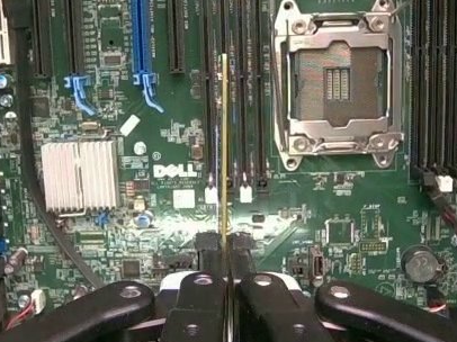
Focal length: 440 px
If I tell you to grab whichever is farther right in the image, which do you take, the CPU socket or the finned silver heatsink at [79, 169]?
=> the CPU socket
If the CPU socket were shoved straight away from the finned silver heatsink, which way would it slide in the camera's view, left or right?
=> right
